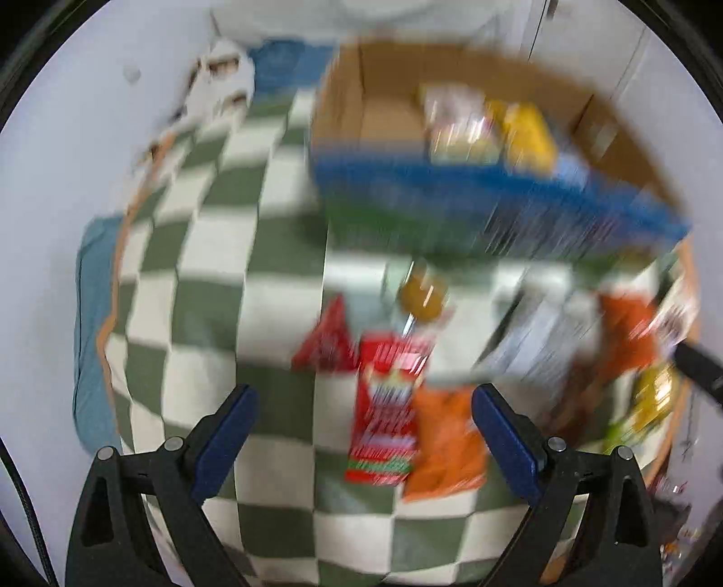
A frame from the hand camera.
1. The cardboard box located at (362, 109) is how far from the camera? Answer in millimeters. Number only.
257
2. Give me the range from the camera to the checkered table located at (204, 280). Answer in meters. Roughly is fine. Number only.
0.23
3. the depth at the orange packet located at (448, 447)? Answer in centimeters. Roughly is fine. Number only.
19
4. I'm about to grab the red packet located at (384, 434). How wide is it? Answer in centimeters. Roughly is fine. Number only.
5
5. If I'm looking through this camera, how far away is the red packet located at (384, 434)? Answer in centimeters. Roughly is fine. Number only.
20
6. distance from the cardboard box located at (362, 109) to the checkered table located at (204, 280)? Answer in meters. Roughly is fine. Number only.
0.25
